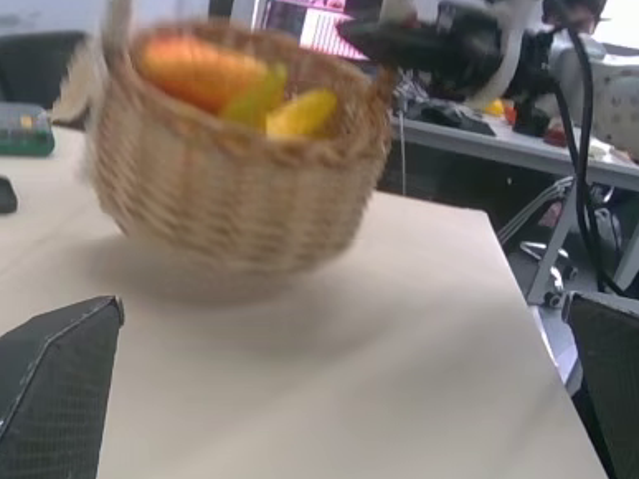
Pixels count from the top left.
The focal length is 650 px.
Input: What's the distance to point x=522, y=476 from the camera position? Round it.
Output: 35 centimeters.
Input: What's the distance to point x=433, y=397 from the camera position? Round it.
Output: 40 centimeters.
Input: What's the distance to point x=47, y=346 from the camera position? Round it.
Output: 7 centimeters.
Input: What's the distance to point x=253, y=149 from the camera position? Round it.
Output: 36 centimeters.
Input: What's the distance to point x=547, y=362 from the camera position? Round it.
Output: 47 centimeters.
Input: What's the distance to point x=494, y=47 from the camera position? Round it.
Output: 44 centimeters.
